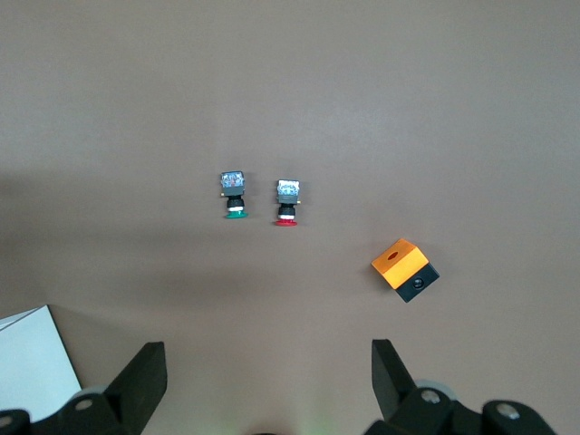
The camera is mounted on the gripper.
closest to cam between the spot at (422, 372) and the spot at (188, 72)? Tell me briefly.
It's the spot at (188, 72).
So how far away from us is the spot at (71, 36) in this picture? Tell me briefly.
About 56.6 centimetres.
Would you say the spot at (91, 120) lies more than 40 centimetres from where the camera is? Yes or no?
yes
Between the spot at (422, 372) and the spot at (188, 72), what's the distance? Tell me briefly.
I'd say 69.4 centimetres.
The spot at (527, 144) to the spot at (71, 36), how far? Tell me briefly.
Straight line: 79.5 centimetres.
